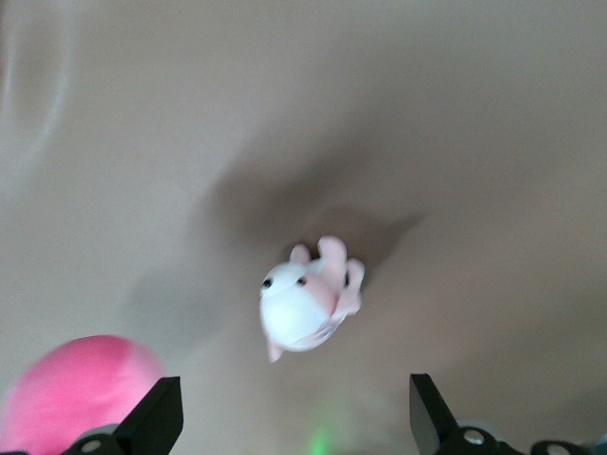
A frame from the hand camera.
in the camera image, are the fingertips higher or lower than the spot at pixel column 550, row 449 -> Higher
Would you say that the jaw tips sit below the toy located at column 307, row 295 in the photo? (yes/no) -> Yes
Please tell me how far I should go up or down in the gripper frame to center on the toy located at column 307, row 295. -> 1.6 in down
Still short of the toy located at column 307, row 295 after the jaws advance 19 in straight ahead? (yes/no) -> No
